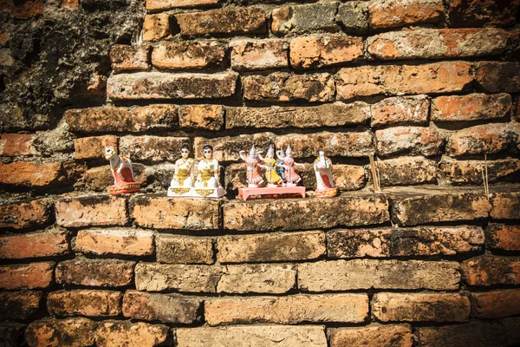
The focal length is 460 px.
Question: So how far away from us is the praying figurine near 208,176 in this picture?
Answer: around 0.824 m

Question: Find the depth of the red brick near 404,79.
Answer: around 0.822 m

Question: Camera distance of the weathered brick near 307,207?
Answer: around 0.772 m

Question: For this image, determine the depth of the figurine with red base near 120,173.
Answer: around 0.836 m

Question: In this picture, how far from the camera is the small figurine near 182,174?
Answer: around 0.827 m

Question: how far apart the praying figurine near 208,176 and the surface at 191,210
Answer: around 0.074 m

